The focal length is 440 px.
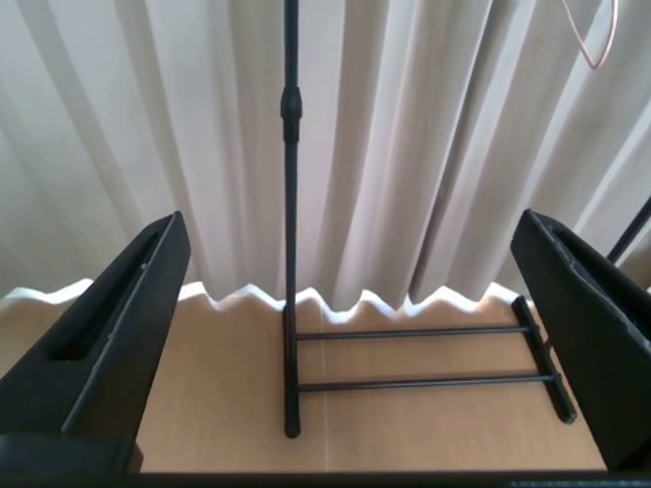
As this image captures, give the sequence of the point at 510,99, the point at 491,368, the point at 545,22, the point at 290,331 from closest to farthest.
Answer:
the point at 545,22 → the point at 510,99 → the point at 290,331 → the point at 491,368

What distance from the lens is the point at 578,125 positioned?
1.044 m

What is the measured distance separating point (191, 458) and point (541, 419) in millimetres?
934

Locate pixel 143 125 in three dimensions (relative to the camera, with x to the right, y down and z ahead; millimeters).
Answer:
(-401, -262, 970)

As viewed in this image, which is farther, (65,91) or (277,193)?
(277,193)

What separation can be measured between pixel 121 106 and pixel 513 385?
124.7cm

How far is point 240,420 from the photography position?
46.47 inches

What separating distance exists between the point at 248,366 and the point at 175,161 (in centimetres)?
62.3

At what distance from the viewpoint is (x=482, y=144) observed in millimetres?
1033

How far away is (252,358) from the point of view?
1313mm

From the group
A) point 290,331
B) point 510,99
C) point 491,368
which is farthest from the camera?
point 491,368

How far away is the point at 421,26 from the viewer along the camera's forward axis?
843 millimetres

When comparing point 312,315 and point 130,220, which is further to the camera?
point 312,315

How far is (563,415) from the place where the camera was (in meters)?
1.205

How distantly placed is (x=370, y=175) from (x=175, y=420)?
82.0 centimetres

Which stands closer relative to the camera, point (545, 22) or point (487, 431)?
point (545, 22)

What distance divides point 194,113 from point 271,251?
1.523ft

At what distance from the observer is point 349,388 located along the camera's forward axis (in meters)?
1.246

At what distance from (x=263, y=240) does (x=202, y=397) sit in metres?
0.467

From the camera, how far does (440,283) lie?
143.1 centimetres

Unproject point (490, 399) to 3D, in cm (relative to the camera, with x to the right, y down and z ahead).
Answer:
(46.3, 43.7, 124.9)

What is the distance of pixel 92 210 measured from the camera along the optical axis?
1.166m

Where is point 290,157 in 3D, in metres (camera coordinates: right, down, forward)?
(-0.059, -0.148, 0.761)
